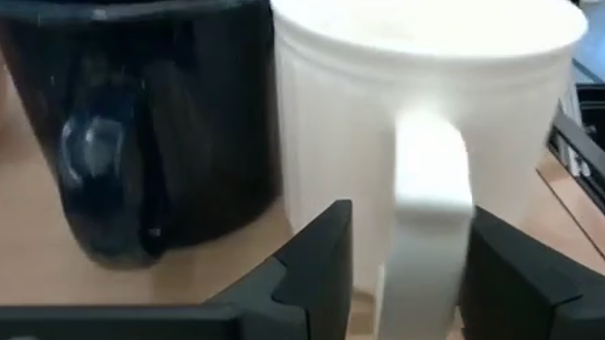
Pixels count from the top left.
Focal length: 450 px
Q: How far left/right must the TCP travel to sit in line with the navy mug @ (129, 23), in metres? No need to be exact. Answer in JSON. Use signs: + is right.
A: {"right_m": -0.07}
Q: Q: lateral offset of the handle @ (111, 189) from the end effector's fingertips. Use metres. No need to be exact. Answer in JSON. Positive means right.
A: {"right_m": -0.07}
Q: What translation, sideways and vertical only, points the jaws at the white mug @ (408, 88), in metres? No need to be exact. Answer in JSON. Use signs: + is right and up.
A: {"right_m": 0.00, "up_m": 0.03}
